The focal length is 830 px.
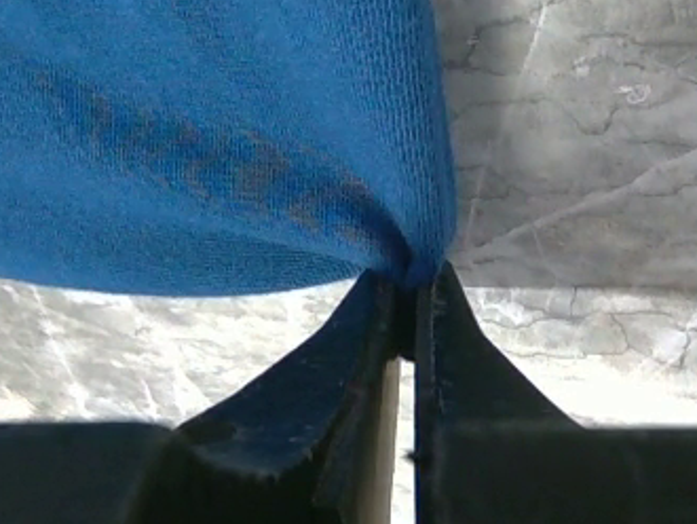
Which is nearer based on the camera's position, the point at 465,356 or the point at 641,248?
the point at 465,356

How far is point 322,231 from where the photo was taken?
13.8cm

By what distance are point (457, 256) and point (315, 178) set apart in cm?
3.1

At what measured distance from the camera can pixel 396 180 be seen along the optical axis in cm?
12.2

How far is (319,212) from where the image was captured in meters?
0.14

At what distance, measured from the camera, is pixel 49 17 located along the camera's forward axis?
0.13 metres

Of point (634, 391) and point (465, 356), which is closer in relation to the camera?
point (465, 356)

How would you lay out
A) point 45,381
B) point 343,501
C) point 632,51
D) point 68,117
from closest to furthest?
point 343,501
point 632,51
point 68,117
point 45,381

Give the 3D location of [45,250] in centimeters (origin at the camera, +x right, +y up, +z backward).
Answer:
(-6.1, 0.3, -17.6)

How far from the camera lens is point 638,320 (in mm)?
140

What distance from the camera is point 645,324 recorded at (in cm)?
14.1

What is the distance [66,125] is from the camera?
0.15m

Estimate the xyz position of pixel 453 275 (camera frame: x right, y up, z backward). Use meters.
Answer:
(0.017, -0.002, -0.135)

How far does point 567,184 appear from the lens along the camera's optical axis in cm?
12.1

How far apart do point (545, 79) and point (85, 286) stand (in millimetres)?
113

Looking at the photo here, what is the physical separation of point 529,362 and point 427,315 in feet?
0.19

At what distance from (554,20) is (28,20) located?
0.276 ft

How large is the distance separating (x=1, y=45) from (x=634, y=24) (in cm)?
10.3

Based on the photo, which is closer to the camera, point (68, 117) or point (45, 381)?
point (68, 117)

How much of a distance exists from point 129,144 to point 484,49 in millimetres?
67

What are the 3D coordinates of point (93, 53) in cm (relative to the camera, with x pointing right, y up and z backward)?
(-4.0, 3.3, -13.4)

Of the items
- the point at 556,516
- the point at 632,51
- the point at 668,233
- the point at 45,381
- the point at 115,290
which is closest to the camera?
the point at 556,516

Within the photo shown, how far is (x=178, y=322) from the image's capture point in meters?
0.22
